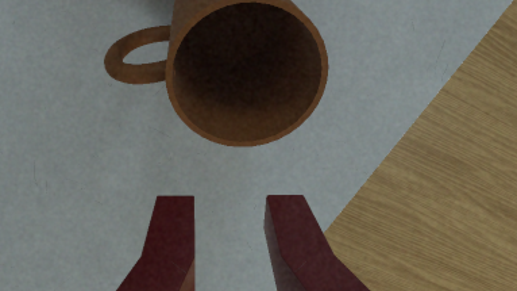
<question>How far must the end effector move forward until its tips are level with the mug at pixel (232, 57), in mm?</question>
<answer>About 193 mm along the axis.</answer>
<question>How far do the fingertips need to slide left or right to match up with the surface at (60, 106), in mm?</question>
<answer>Just about 109 mm to the left.</answer>
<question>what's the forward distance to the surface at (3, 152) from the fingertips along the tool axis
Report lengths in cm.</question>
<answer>That'd be 19.5 cm.</answer>
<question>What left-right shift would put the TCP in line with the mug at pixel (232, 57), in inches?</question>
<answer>From here, 0.7 in to the right.</answer>
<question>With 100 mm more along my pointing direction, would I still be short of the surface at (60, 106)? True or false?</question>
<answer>true</answer>
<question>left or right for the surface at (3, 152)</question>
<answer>The surface at (3, 152)? left.</answer>
